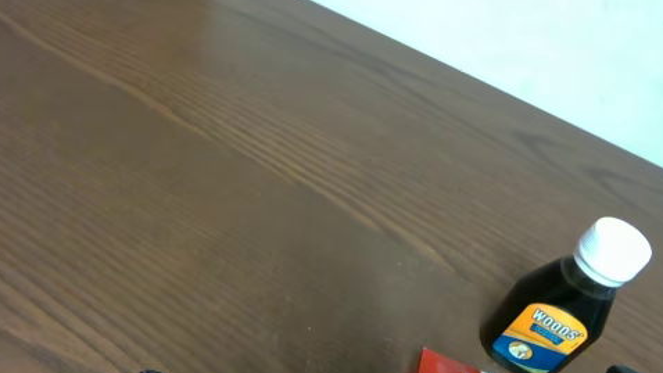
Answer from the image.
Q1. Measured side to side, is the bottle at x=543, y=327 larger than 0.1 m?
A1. no

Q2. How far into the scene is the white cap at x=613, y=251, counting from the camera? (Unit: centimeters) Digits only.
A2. 21.3

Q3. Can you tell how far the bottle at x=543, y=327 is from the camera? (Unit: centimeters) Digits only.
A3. 25.0

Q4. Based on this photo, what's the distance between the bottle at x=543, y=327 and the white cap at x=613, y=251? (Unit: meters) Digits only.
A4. 0.060

